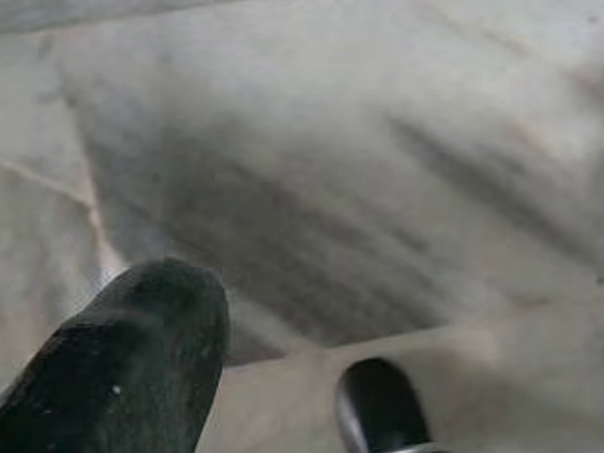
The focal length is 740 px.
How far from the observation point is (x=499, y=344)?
2.057ft

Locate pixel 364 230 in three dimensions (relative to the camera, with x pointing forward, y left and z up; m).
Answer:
(0.646, -0.057, -0.003)

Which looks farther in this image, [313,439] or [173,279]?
[313,439]

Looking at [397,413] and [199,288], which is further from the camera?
[397,413]

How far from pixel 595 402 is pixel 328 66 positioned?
0.38 meters

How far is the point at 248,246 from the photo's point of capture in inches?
25.77

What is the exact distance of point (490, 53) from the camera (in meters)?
0.65

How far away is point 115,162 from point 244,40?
0.511 feet

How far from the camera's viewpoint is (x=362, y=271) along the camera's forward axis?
0.64 metres

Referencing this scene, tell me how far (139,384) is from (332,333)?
0.58m

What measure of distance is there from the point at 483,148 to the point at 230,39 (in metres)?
0.24

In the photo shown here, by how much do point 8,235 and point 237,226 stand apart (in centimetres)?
19.7

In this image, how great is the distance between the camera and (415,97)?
65.2cm

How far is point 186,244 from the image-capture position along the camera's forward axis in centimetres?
66.1

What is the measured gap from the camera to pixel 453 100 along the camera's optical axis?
0.65 meters

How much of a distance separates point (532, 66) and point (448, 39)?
79 millimetres

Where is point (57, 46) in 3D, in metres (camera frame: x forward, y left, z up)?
(0.680, 0.210, 0.157)

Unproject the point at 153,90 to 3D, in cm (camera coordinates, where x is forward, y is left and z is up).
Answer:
(67.4, 12.7, 12.0)

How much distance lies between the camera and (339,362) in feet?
2.09

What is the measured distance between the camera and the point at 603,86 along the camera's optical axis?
25.12 inches

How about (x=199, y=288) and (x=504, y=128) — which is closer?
(x=199, y=288)
